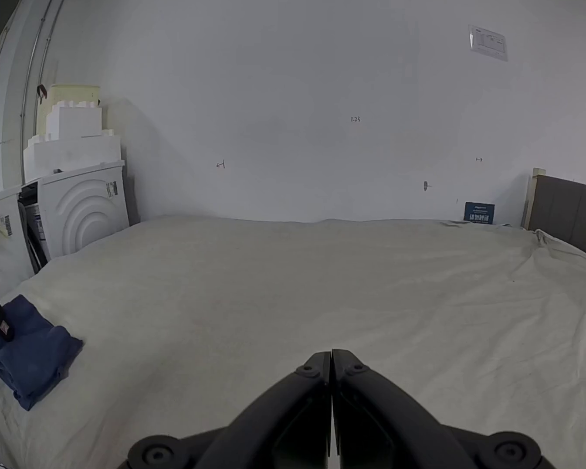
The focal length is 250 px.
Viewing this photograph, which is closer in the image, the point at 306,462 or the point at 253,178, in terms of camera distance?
the point at 306,462

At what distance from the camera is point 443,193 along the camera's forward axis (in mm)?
1004

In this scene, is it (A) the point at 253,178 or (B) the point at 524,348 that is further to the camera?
(A) the point at 253,178

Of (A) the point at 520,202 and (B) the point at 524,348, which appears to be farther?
(A) the point at 520,202

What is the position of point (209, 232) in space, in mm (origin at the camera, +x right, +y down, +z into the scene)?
(-330, -8, 954)

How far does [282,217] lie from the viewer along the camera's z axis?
1.197 metres

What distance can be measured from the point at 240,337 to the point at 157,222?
0.970 m

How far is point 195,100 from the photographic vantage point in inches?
43.61

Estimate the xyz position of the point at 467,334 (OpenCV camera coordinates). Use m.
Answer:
(0.298, 0.177, 0.334)

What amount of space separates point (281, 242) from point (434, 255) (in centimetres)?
48.6

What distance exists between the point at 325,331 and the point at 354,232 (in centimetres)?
56.1

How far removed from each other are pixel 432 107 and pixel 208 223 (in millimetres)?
1144

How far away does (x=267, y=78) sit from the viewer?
1012mm

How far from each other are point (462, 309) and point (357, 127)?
2.868ft

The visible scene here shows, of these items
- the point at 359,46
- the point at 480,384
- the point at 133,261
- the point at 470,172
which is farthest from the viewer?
the point at 470,172

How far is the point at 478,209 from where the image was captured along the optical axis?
0.982m

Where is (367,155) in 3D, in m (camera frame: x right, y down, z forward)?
(0.324, -0.354, 1.032)

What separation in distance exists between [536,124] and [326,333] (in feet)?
4.739

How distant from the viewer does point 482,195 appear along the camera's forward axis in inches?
37.62

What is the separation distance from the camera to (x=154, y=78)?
1109mm

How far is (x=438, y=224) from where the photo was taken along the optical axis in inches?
37.10

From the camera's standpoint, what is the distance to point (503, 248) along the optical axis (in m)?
0.642

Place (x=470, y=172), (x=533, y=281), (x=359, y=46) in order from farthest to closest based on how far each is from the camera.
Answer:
(x=470, y=172) → (x=359, y=46) → (x=533, y=281)
